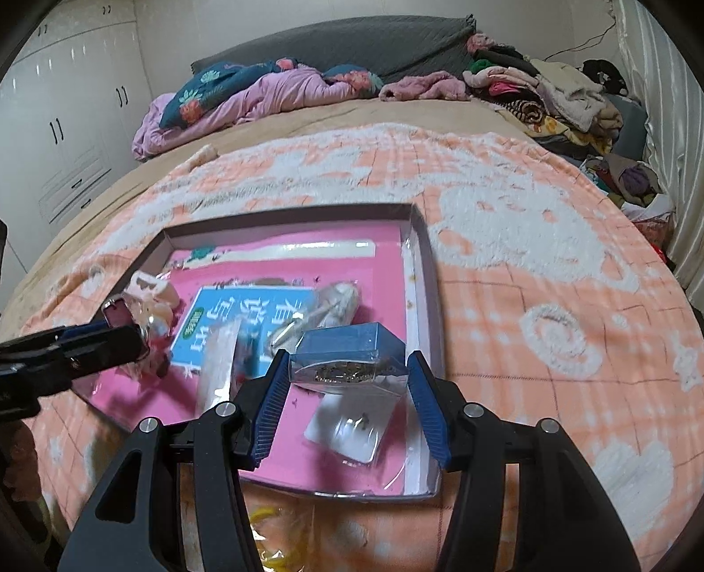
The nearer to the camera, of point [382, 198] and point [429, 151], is point [382, 198].
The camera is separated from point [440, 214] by 28.5 cm.
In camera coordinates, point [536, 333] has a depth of 16.2 cm.
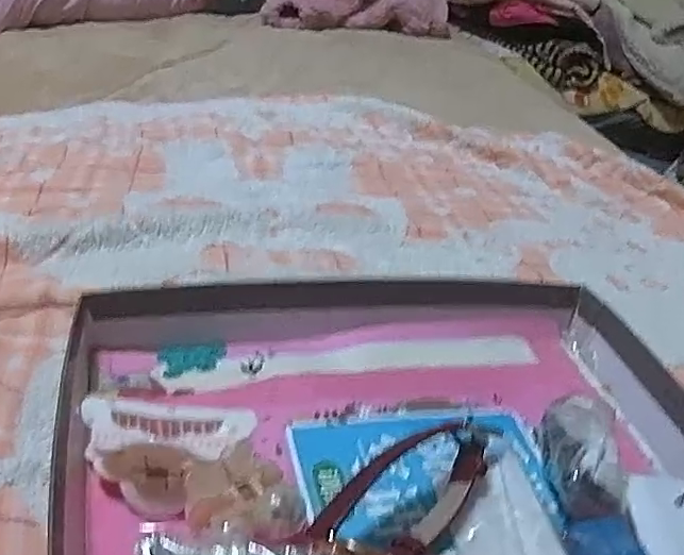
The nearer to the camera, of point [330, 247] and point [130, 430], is point [130, 430].
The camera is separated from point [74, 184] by 51.5 cm.
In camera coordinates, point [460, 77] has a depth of 111.5 cm.
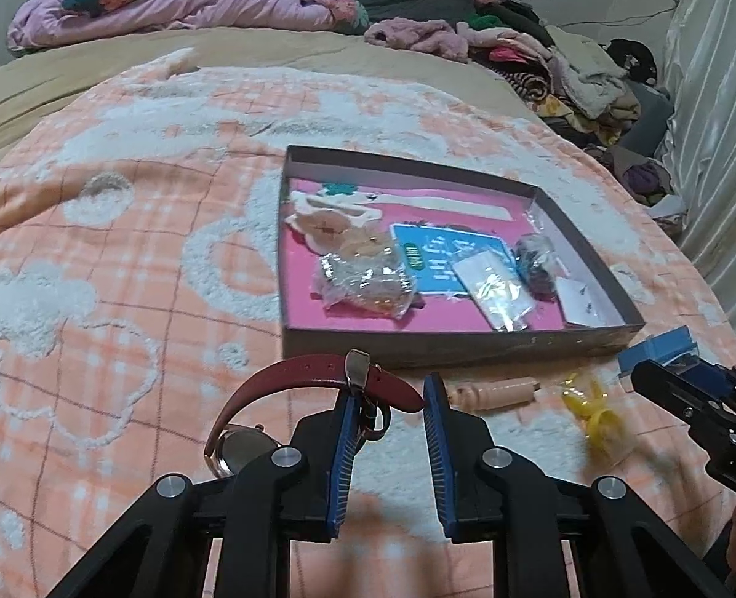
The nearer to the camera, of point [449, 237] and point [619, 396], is point [619, 396].
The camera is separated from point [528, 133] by 73.0 cm.
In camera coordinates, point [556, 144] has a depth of 70.7 cm.
